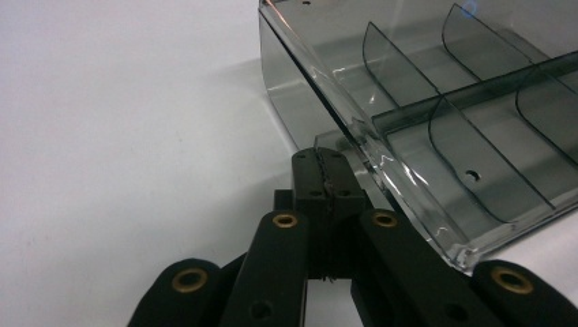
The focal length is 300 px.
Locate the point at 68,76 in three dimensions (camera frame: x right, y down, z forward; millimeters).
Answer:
(-123, -49, 164)

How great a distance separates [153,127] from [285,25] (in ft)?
0.270

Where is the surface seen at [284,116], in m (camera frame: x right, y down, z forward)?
(-0.002, -0.024, 0.148)

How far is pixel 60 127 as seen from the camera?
0.474 feet

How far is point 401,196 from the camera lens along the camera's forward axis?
0.078 meters

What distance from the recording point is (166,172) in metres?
0.133

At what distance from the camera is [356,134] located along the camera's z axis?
3.41 inches

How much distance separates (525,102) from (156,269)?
209 millimetres

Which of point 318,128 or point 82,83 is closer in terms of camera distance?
point 318,128

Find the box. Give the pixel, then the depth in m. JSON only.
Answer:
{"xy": [438, 130], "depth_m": 0.157}

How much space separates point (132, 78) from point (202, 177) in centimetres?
8.1

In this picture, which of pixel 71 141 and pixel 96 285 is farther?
pixel 71 141

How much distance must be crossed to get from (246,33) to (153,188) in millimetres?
120

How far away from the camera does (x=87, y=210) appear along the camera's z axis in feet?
0.398

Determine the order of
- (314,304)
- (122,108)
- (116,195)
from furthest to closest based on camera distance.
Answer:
(122,108) → (116,195) → (314,304)

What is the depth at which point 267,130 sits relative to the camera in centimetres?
14.8

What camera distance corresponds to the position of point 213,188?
5.09 inches

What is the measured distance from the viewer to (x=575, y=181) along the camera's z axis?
0.454 feet
